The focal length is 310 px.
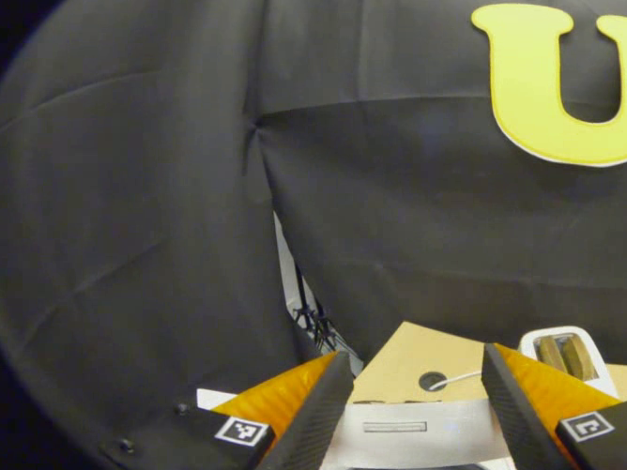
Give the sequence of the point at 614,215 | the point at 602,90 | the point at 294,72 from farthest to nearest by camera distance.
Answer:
1. the point at 294,72
2. the point at 614,215
3. the point at 602,90

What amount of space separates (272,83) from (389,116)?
1.000 feet

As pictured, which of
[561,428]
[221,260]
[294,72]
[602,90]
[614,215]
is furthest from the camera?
[221,260]

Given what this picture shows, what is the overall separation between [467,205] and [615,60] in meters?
0.427

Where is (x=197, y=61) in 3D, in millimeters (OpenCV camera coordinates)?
(-295, -407, 525)

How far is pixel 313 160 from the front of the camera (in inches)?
25.65

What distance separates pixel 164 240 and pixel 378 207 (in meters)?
0.473

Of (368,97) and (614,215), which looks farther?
(368,97)

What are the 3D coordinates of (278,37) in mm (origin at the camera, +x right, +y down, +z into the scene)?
(-129, -510, 563)

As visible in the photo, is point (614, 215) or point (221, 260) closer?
point (614, 215)

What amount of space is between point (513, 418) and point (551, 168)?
485mm

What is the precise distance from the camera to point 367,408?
123 mm

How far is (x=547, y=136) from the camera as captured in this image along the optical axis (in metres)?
0.349

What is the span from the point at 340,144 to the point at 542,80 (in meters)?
0.419

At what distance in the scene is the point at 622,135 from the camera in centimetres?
25.5

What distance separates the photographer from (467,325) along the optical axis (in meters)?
0.598

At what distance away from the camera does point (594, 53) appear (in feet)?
0.755

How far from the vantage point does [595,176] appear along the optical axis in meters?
0.321

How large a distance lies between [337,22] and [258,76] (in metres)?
0.234

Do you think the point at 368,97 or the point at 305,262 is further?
the point at 305,262

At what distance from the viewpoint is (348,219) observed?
66.6 centimetres

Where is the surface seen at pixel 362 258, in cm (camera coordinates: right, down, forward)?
(11.3, 6.2, 69.0)

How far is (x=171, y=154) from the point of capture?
0.566 m
